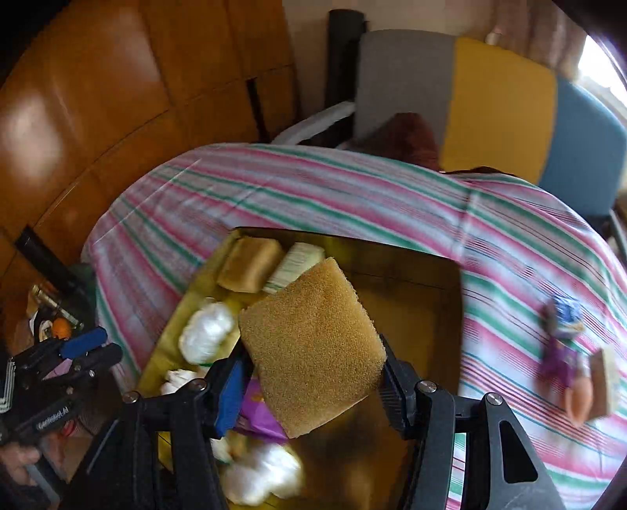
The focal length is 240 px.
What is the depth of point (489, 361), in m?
0.193
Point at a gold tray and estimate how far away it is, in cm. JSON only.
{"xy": [423, 271], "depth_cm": 23.9}
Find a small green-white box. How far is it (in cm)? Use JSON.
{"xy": [296, 265], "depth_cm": 25.2}
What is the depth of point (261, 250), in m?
0.264
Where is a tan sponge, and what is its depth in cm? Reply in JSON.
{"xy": [251, 263], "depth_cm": 26.1}
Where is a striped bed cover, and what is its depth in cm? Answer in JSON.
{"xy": [352, 184], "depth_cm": 38.8}
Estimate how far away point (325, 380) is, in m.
0.088
